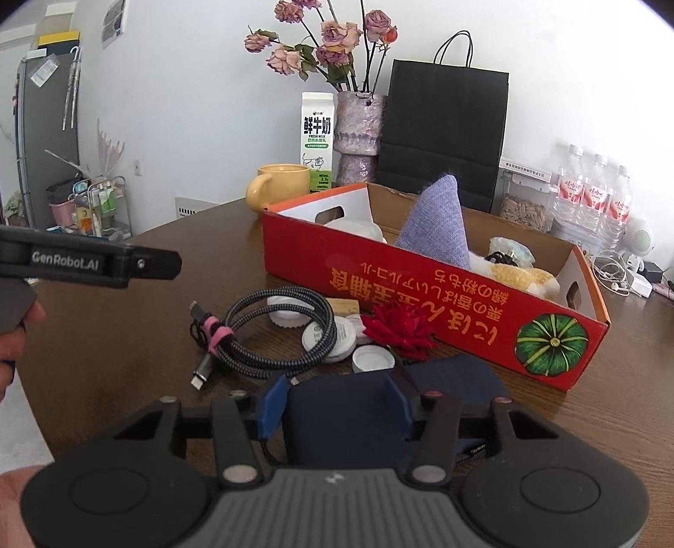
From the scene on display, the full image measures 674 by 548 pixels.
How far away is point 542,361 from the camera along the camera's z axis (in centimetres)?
20.7

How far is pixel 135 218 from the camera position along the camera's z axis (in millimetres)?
1544

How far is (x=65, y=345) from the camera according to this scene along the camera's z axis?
210 millimetres

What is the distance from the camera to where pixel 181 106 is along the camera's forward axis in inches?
42.24

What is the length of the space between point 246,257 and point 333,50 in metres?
0.46

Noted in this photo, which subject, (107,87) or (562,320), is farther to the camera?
(107,87)

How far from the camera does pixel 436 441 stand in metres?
0.06

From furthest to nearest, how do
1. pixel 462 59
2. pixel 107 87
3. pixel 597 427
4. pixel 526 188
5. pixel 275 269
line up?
pixel 107 87, pixel 462 59, pixel 526 188, pixel 275 269, pixel 597 427

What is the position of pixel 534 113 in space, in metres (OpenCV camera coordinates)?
(0.428, -0.364, 0.544)

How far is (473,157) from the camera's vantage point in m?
0.56

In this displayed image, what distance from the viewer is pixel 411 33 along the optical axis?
60.2 cm

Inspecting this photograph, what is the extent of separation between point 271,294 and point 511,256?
0.826 feet

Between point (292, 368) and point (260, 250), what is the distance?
234 millimetres

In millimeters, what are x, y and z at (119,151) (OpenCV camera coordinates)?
(-1240, -739, 1444)

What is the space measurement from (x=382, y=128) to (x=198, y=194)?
33.76 inches

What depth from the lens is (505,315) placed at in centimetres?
21.4

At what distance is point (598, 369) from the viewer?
0.751 feet

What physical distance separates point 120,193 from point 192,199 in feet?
2.20

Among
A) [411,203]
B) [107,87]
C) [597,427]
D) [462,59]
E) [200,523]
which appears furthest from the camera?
[107,87]

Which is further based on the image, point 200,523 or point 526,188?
point 526,188

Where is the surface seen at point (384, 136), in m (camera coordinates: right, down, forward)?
(0.101, -0.298, 0.646)

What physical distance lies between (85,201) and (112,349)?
1.81m
